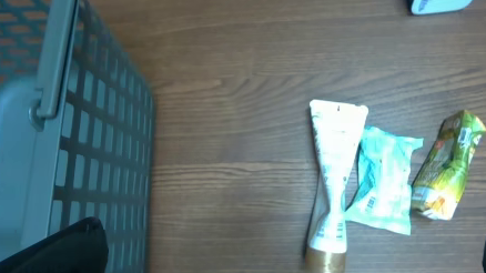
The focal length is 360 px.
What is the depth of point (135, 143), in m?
0.412
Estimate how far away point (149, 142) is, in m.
0.468
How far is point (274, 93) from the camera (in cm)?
51.9
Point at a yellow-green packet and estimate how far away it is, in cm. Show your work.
Pixel: (441, 178)
Edge pixels: (425, 216), (472, 114)
Size in pixels = √((472 - 425)² + (216 - 114)²) = 112 px
Actual size ≈ 13.6 cm
Distance = focal length · actual size / size in pixels = 360 · 13.6 / 112 = 43.7 cm
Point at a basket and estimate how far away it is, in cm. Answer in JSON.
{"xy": [44, 103], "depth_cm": 22.4}
